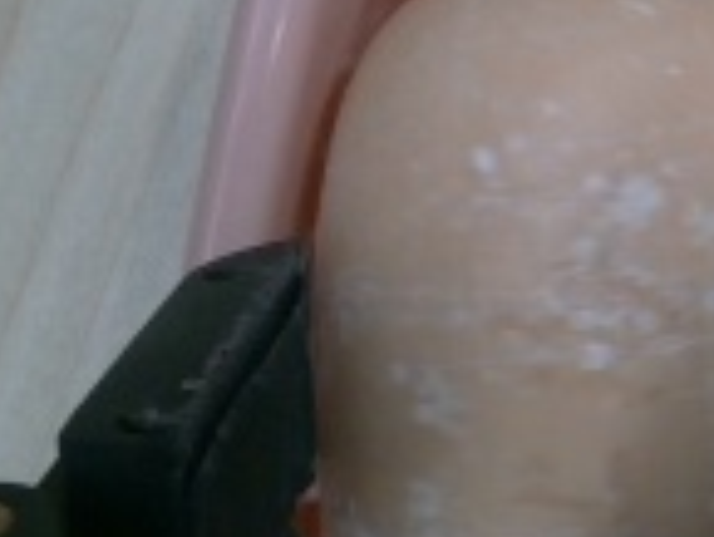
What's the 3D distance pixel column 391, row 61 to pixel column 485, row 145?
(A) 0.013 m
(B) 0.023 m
A
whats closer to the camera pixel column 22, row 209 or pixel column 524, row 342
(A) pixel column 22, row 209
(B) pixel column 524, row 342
B
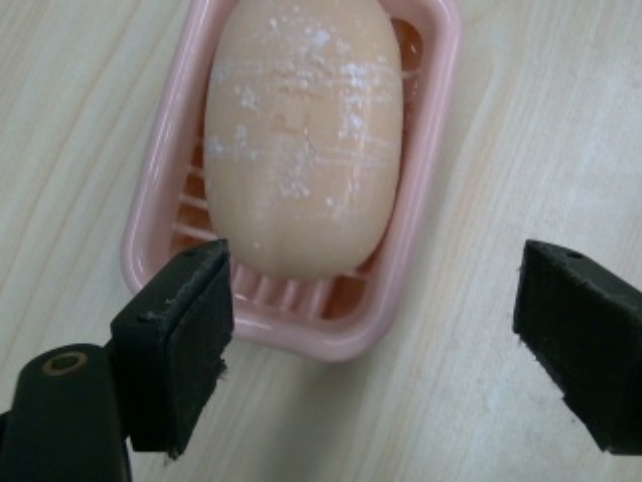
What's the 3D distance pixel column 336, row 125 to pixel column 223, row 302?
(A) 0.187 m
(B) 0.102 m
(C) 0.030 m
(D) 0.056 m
D
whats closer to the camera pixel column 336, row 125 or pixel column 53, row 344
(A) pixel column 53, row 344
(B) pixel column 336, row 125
B
